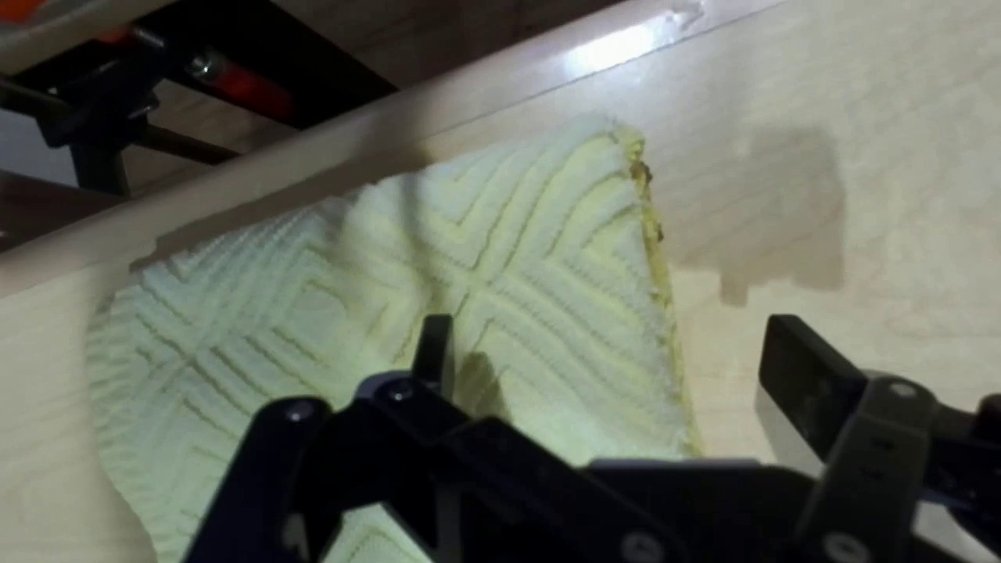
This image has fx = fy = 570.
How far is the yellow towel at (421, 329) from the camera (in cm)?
20.4
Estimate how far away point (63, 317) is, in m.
0.267
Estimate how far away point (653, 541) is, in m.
0.071
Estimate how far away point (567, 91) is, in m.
0.206
